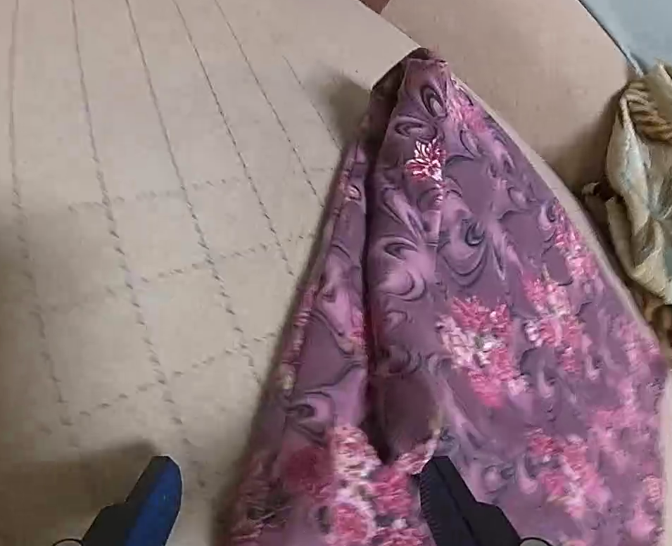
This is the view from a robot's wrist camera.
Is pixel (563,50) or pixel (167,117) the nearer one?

Pixel (167,117)

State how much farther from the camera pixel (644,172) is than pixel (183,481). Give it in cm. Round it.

35 centimetres

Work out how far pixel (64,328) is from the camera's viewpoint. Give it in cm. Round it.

12 centimetres

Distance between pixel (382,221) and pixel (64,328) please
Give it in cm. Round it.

14 centimetres

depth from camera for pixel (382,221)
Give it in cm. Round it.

21 centimetres

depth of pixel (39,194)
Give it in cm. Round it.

13 centimetres

